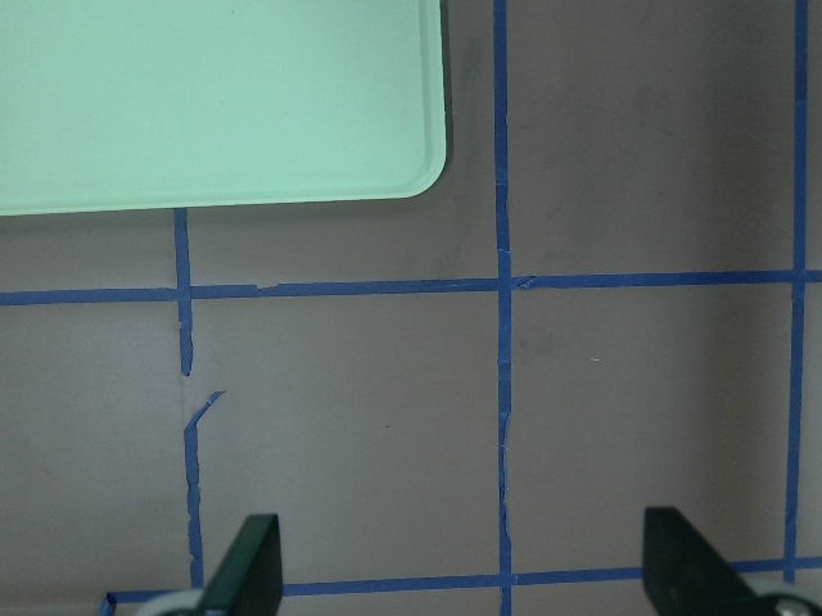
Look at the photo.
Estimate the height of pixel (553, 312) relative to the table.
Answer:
about 0.000 m
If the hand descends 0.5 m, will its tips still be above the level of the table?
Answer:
no
